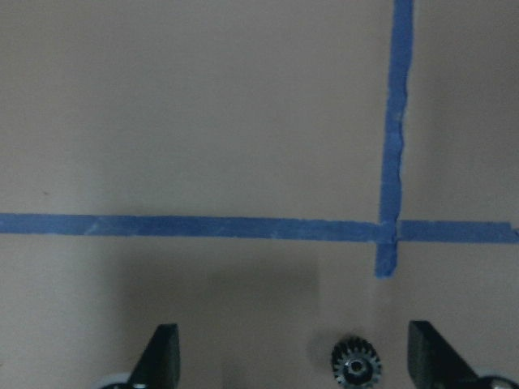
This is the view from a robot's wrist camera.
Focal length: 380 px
Exercise: find the lateral displacement from the fingertips to the small dark toothed bearing gear. A rough figure will do. Answer in a sentence.
Answer: Compared with the fingertips, the small dark toothed bearing gear sits off to the side by 3cm to the right.
The small dark toothed bearing gear is how far from the camera? A rough figure will do. Answer in a sentence.
Answer: Looking through the camera, the small dark toothed bearing gear is about 17cm away.
Going by the picture from the wrist, should the gripper shift up or shift down to point at the small dark toothed bearing gear? Answer in a sentence.
Answer: In my own camera frame, to point at the small dark toothed bearing gear I have to go down.
